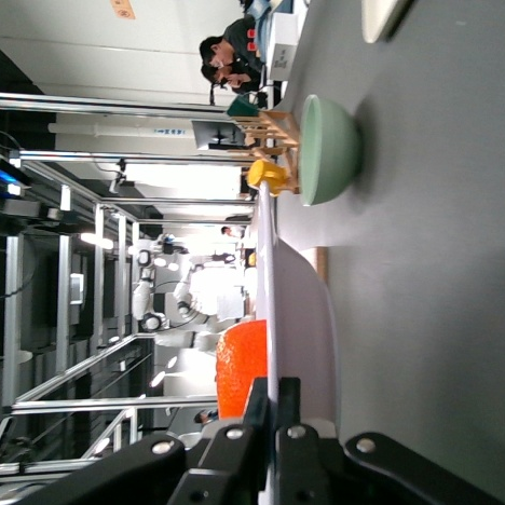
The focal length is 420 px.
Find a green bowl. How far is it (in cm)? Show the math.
Position in the image: (331, 142)
Edges: (330, 100), (330, 200)
Apparent size = 200 - 100 = 100 px
True size ≈ 11.2 cm
Depth = focal length × true size / apparent size = 420 × 11.2 / 100 = 47.0 cm
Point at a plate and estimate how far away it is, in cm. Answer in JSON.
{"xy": [384, 18], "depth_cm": 37.3}
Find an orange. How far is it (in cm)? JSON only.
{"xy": [241, 351], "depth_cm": 21.1}
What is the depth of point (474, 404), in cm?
24.8
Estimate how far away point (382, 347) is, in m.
0.408
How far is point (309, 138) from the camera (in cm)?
56.4
